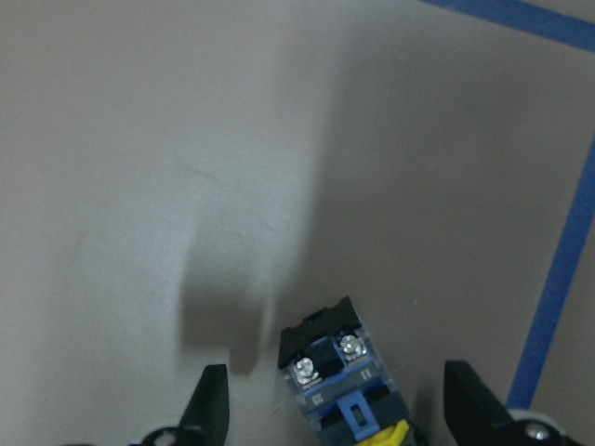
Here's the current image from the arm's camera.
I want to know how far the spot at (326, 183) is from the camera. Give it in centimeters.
16.5 centimeters
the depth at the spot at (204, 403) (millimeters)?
123 millimeters
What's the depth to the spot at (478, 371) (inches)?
6.9 inches
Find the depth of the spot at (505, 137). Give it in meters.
0.164 meters
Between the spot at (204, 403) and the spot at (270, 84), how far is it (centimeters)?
11.1 centimeters
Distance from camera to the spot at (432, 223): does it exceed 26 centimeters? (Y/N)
N
